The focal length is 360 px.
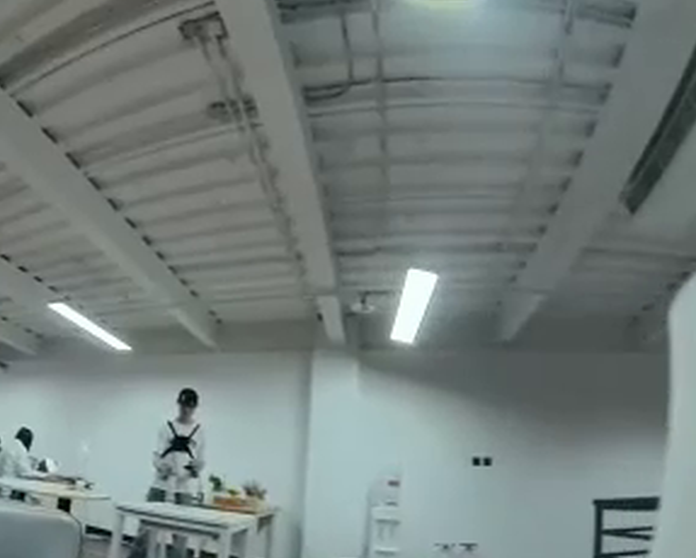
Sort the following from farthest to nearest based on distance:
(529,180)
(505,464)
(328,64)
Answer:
(505,464) > (529,180) > (328,64)

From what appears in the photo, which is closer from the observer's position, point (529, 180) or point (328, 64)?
point (328, 64)

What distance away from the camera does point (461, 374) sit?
3.93m

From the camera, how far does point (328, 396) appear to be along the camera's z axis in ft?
12.28

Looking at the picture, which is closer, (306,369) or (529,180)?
(529,180)

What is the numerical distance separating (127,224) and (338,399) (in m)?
2.65

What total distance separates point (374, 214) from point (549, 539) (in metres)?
3.47

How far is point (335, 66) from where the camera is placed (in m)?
1.91

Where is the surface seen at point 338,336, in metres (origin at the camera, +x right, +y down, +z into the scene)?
(-0.091, 0.593, 3.919)

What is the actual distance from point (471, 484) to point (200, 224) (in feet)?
11.51

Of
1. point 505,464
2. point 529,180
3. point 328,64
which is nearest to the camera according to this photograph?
point 328,64

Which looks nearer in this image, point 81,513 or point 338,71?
point 338,71

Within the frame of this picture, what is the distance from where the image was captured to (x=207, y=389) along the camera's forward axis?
393.9 cm

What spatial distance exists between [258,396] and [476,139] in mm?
3200

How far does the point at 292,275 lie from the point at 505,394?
2.53m

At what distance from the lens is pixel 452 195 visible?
2.75m

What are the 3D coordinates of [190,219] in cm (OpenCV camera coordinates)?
(-120.9, -51.8, 278.4)

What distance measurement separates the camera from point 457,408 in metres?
3.75

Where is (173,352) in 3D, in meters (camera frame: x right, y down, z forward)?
(-2.166, 0.867, 4.174)

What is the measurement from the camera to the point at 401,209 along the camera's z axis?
9.415ft

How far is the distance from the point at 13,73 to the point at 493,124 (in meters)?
2.71

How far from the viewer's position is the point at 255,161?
2360mm

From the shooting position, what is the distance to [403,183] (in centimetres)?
264.9
